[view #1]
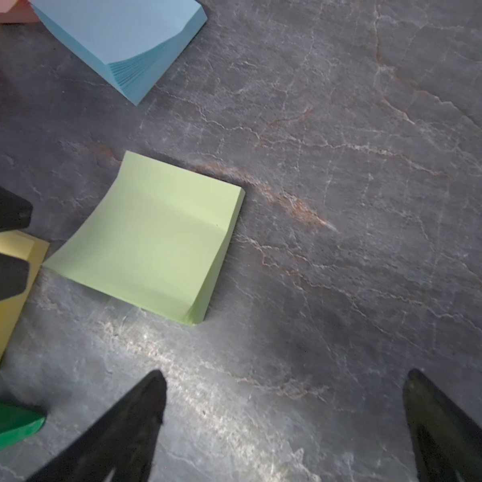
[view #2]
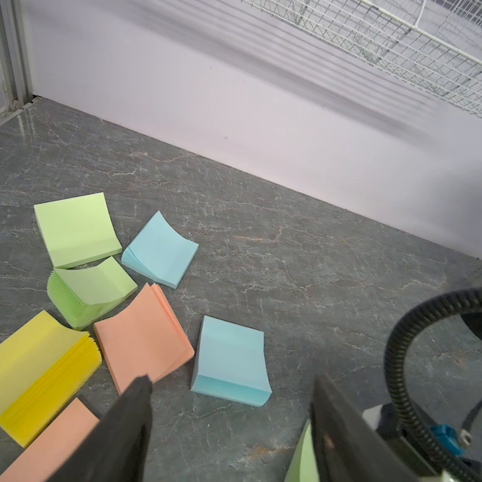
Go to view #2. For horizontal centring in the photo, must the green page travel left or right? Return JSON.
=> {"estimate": "right"}
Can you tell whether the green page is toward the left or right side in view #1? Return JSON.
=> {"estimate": "left"}
